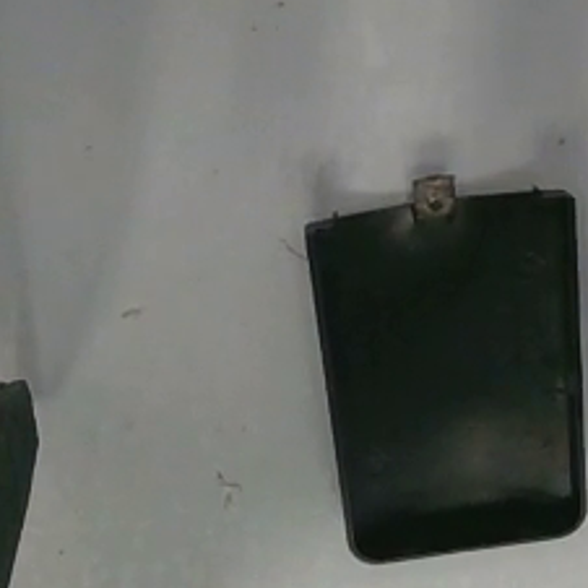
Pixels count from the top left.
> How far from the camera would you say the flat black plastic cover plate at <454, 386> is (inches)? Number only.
6.2
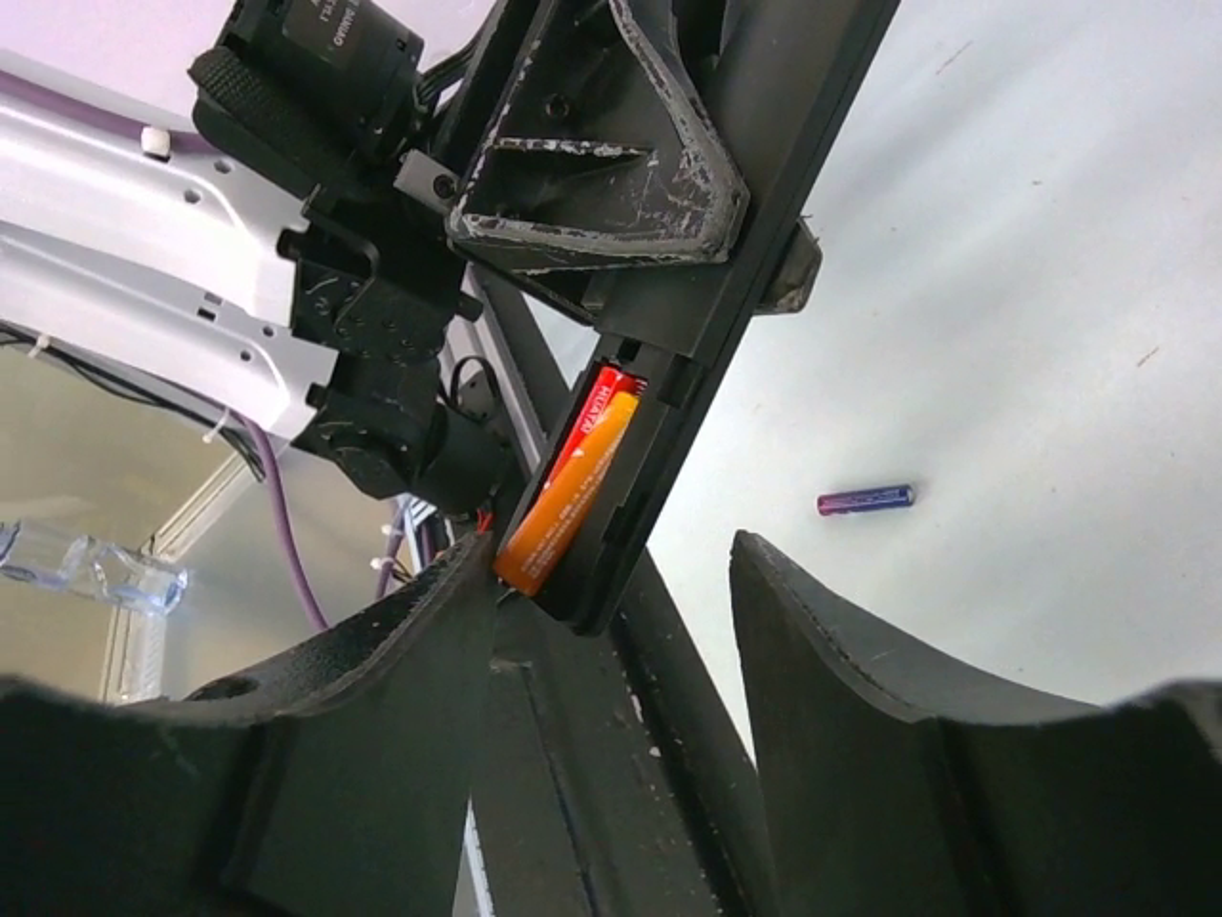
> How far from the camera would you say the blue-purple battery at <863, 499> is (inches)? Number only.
13.6
